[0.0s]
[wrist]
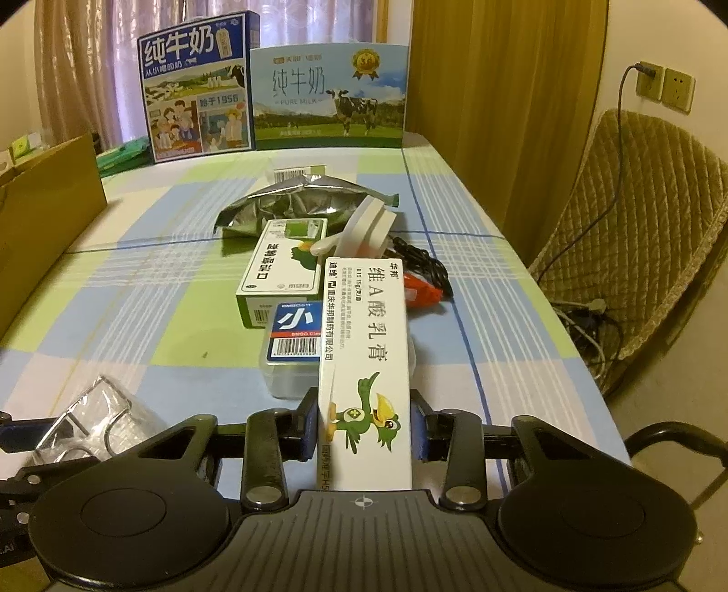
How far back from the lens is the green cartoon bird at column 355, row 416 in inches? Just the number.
4.9

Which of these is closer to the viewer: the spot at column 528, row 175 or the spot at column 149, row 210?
spot at column 149, row 210

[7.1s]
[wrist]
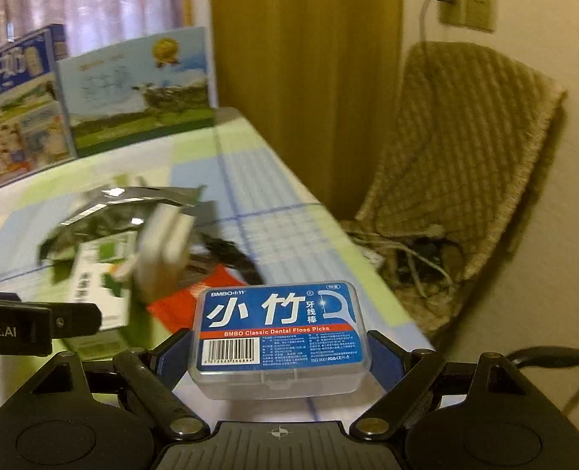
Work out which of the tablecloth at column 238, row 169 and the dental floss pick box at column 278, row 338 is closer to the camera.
dental floss pick box

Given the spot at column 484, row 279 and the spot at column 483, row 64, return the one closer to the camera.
spot at column 483, row 64

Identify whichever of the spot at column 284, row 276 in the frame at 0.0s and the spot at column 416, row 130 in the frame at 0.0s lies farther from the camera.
spot at column 416, row 130 in the frame at 0.0s

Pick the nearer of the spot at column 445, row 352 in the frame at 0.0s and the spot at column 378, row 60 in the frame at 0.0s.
spot at column 445, row 352 in the frame at 0.0s

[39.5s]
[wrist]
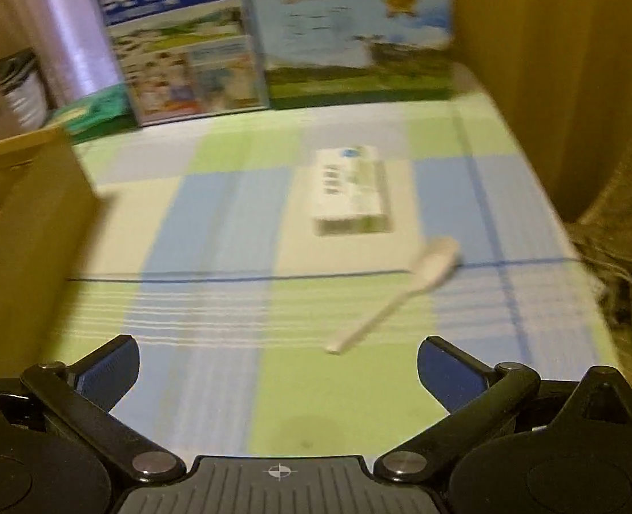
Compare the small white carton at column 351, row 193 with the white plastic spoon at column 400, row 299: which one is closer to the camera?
white plastic spoon

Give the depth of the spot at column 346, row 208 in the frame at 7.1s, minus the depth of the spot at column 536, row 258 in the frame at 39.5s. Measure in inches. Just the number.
24.8

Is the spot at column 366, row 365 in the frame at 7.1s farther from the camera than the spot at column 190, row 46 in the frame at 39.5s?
nope

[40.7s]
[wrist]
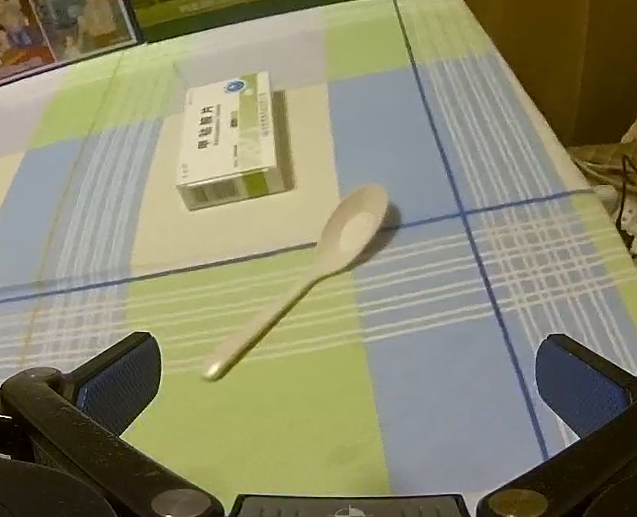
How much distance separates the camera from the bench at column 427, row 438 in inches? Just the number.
10.8

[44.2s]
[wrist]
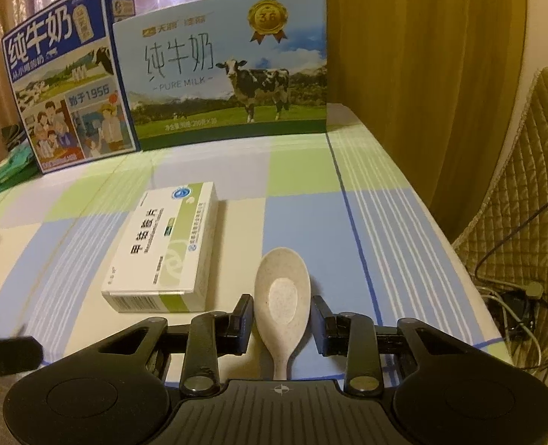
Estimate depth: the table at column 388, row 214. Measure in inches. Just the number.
9.5

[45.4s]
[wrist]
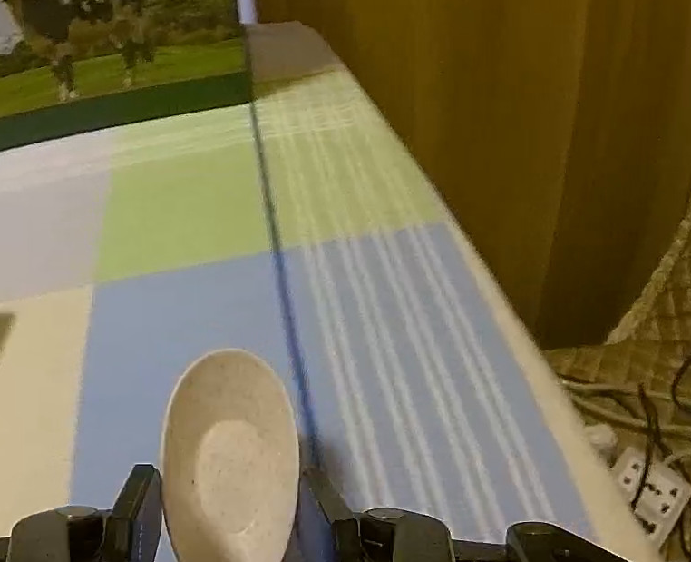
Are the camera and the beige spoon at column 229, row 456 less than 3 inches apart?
nope

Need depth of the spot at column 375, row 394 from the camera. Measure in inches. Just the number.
8.6

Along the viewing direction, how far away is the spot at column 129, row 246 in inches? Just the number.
11.2

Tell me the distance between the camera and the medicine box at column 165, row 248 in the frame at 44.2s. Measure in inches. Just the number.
7.5

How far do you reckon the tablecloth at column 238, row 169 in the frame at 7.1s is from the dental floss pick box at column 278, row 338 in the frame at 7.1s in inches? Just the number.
13.2

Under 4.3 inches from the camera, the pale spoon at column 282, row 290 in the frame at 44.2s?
nope

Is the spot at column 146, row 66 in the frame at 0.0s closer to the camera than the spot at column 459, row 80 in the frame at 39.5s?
yep

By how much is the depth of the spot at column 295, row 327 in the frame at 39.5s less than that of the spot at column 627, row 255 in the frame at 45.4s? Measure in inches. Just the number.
16.3

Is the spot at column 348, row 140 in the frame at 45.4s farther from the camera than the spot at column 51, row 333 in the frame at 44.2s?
yep

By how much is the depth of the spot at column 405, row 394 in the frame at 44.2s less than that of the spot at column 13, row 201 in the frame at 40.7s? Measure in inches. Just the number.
15.9

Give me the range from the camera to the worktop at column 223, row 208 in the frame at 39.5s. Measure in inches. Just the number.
19.3

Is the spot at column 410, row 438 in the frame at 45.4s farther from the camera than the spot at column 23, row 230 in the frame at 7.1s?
nope

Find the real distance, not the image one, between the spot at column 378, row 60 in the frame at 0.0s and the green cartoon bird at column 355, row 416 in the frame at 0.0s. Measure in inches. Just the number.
22.9

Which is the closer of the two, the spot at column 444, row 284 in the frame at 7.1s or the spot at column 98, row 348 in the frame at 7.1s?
spot at column 98, row 348 in the frame at 7.1s

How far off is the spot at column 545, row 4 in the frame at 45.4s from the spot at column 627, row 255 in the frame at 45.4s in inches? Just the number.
13.9

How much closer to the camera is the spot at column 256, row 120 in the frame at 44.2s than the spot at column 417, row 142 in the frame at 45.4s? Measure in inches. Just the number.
9.5

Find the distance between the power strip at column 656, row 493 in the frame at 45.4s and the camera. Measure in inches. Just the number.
20.5

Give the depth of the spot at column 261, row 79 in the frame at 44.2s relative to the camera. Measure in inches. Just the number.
12.9

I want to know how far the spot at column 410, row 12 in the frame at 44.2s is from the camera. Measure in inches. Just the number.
14.4

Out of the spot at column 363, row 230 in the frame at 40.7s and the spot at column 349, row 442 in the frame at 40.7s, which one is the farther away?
spot at column 363, row 230 in the frame at 40.7s

